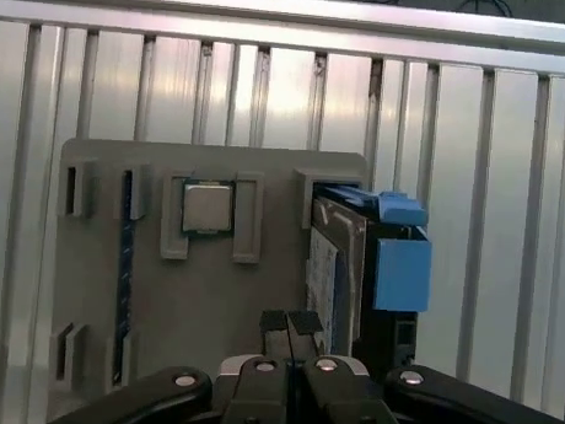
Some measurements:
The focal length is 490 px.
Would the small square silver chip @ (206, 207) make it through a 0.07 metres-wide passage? Yes
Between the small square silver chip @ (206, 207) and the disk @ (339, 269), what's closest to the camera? The disk is nearer the lens.
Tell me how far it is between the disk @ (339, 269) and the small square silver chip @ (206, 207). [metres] approx 0.126 metres
